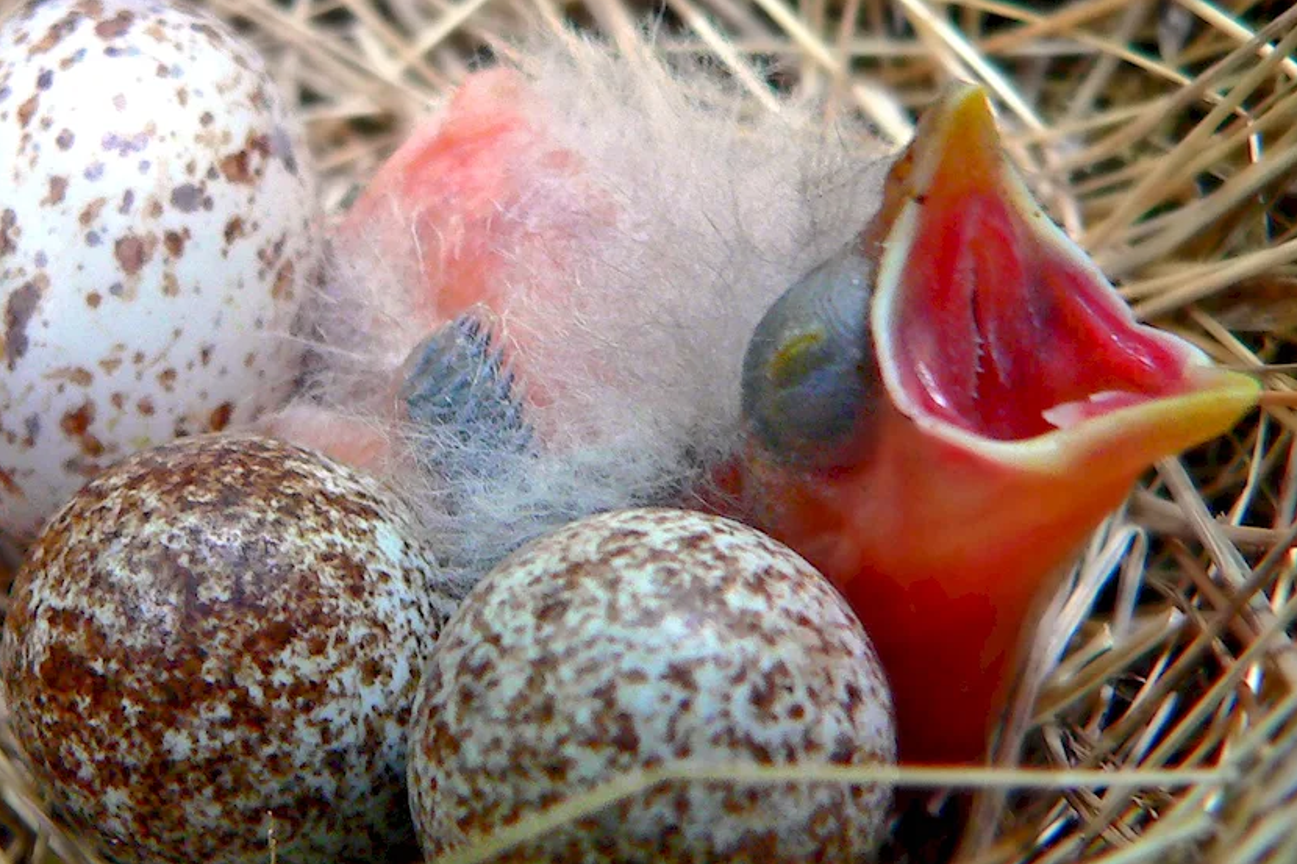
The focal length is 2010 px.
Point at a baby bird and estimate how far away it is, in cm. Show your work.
Location: (747, 349)
Edges: (341, 232), (1224, 427)
Size in the image = sqrt((1224 - 341)^2 + (427 - 232)^2) = 904 px
Actual size: about 3.1 cm
Distance from the camera = focal length * actual size / size in the image = 2010 * 3.1 / 904 = 6.9 cm
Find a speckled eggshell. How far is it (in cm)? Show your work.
Location: (96, 249)
Edges: (2, 525), (180, 5)
Size in the image = sqrt((180 - 2)^2 + (525 - 5)^2) = 550 px
Actual size: about 1.9 cm
Distance from the camera = focal length * actual size / size in the image = 2010 * 1.9 / 550 = 6.9 cm
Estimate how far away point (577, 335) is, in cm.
7.1
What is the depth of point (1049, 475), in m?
0.06
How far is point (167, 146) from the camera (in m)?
0.07
